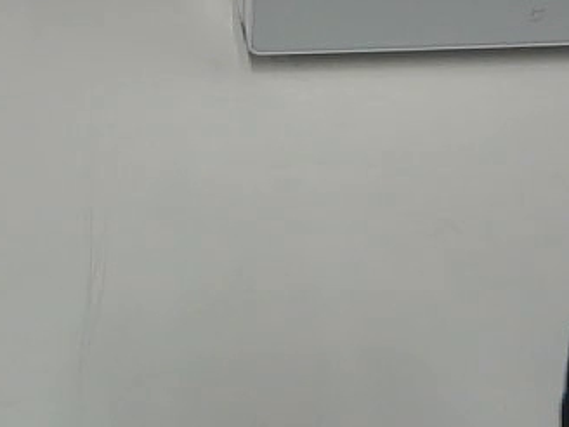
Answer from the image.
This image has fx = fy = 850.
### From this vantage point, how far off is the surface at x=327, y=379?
Looks like 39.2 centimeters.

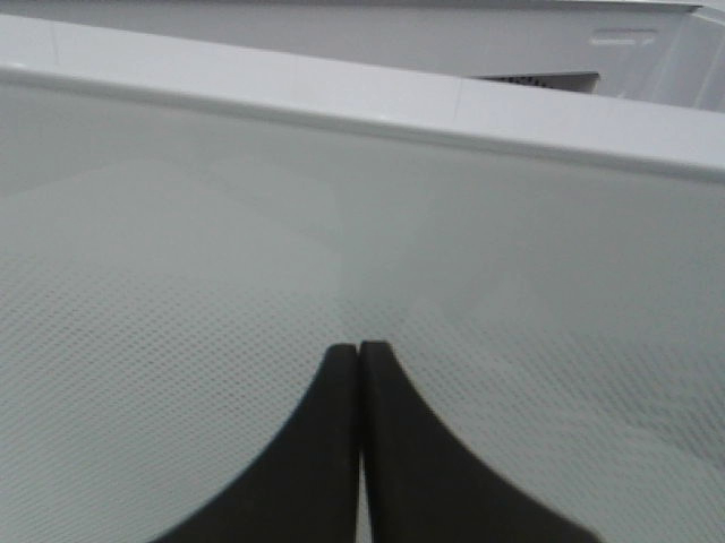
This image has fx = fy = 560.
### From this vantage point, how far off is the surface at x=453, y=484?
Looks like 6.9 centimeters.

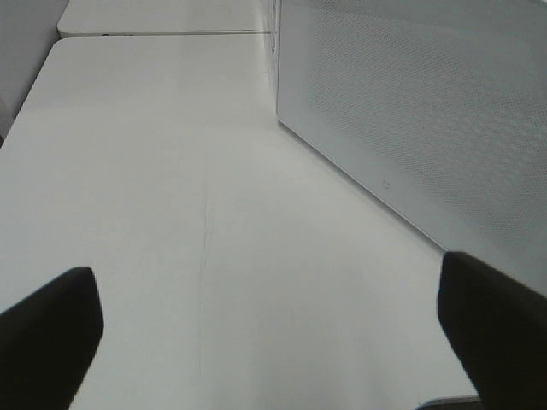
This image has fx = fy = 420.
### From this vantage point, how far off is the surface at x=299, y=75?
Looks like 45.7 centimeters.

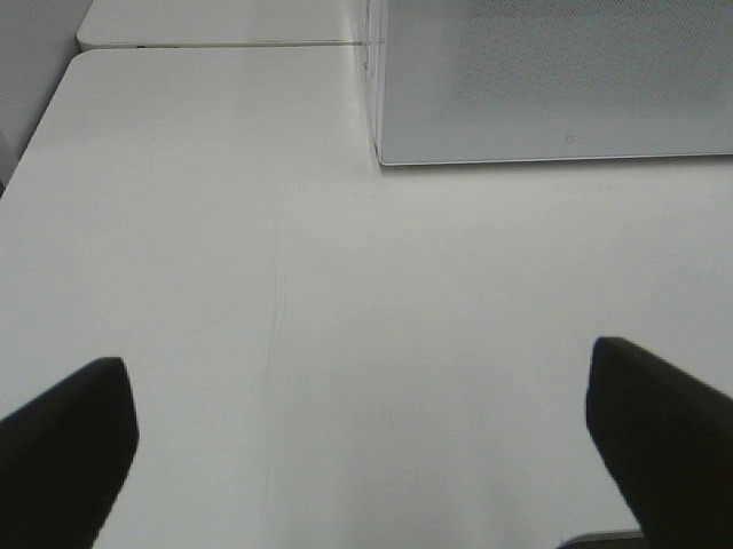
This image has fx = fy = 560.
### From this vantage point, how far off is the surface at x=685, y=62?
Looks like 45.0 centimeters.

